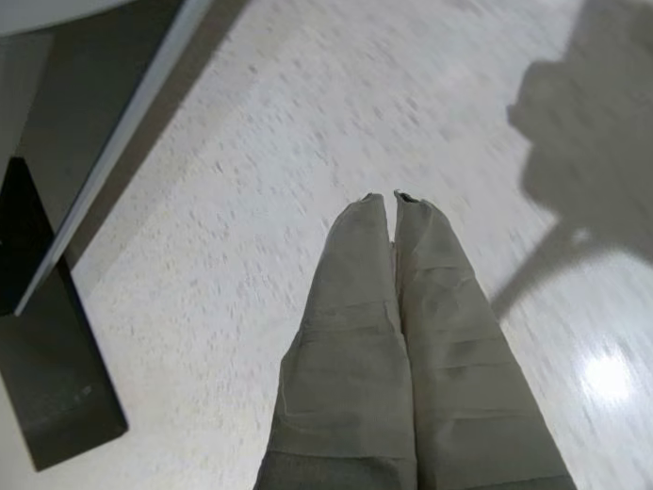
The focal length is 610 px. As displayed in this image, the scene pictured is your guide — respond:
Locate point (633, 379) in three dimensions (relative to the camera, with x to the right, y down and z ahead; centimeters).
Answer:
(8.0, 3.5, 15.6)

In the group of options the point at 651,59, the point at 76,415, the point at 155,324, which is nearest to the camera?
the point at 651,59

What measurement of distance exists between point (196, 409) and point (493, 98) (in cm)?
25.3

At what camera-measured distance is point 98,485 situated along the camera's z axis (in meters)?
0.52

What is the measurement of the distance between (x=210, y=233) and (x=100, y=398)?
224mm

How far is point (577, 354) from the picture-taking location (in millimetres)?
166

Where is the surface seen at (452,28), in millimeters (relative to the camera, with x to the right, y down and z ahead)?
(36, -61, 172)

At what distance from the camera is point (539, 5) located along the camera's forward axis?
15.2cm

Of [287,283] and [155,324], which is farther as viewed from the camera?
[155,324]

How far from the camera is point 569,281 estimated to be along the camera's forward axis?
0.16 meters

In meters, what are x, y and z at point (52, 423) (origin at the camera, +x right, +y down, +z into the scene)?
(-0.254, 0.166, 0.564)

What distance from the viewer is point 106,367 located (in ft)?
1.43

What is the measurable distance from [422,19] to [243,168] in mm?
108

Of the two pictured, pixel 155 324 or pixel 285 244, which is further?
pixel 155 324

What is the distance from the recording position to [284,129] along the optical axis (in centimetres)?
23.5

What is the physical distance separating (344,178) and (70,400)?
39.1 centimetres

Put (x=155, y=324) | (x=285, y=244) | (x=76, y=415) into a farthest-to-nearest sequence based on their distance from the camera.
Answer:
(x=76, y=415)
(x=155, y=324)
(x=285, y=244)

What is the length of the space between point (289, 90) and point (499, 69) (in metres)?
0.09

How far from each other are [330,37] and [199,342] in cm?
18.2

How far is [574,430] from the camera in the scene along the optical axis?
17.2cm

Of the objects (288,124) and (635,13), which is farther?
(288,124)

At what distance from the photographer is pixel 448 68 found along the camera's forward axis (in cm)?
17.6

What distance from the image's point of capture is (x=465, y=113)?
0.17m
